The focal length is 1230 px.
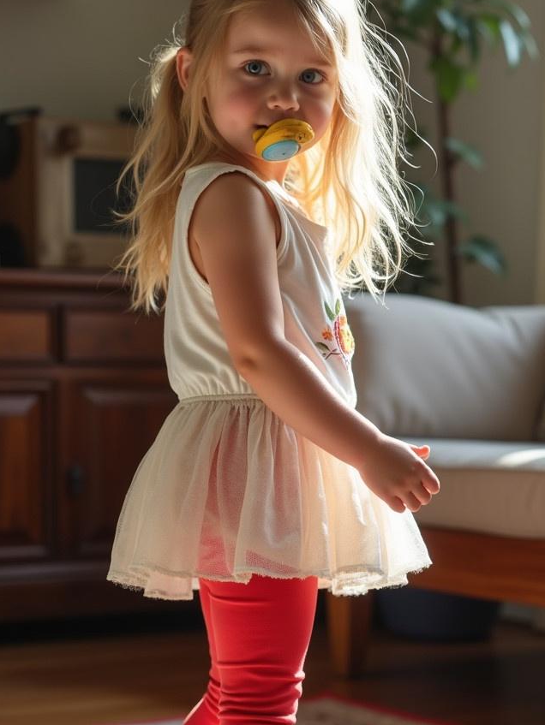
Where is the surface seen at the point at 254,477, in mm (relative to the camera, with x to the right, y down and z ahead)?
(-16, 99, 1069)

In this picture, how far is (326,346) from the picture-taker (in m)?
1.15

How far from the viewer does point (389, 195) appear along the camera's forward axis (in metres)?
1.36

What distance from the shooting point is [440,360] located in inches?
92.2

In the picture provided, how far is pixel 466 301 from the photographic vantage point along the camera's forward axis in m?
3.24

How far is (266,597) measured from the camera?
1.08m

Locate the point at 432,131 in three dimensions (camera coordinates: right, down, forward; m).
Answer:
(0.43, -0.62, 3.32)

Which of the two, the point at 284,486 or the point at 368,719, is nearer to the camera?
the point at 284,486

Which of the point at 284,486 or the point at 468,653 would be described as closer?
the point at 284,486

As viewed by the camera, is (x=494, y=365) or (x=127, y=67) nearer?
(x=494, y=365)

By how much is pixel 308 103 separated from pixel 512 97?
2108 millimetres

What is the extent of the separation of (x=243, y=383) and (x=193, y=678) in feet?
4.24

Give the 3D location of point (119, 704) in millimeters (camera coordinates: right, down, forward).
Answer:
(-256, 574, 2074)

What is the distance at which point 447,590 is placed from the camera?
79.7 inches

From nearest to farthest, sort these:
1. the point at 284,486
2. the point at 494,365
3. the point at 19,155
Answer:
the point at 284,486
the point at 494,365
the point at 19,155

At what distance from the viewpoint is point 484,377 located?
2.38 metres

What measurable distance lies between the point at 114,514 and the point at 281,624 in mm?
1688

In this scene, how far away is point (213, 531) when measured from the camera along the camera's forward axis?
3.57 ft

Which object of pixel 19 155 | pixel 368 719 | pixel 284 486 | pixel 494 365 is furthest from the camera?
pixel 19 155

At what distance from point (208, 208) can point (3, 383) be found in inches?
63.2

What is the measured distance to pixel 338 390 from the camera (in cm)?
116

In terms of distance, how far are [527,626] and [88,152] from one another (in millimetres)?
1506

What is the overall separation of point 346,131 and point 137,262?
256mm
